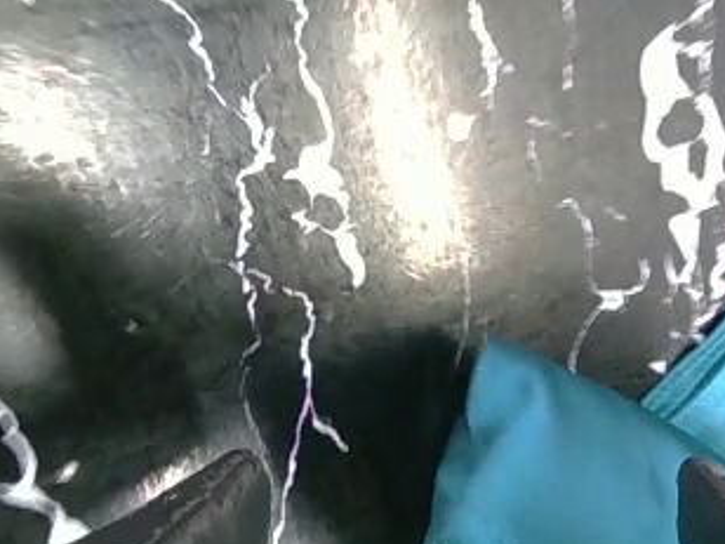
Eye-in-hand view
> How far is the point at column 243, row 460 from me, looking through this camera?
14.4 centimeters
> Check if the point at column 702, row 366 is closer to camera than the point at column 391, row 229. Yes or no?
No
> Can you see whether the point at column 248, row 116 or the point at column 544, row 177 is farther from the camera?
The point at column 544, row 177
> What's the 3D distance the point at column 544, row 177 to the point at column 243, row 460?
8.7 centimeters
